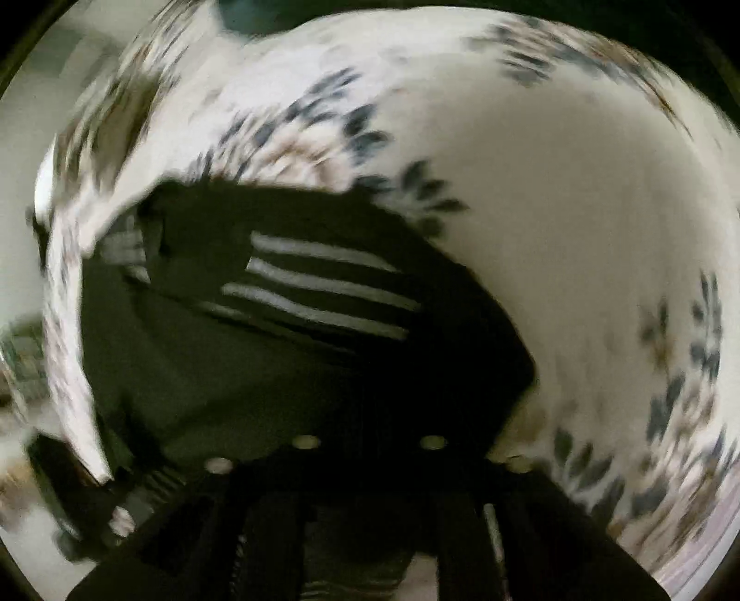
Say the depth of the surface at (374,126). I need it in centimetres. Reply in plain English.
Its depth is about 16.6 centimetres.
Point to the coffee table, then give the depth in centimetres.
I can't spot any coffee table.
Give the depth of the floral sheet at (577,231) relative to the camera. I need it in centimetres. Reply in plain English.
It's about 13.3 centimetres away.
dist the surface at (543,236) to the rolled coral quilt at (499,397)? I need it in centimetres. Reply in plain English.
The camera can't see the rolled coral quilt from here.
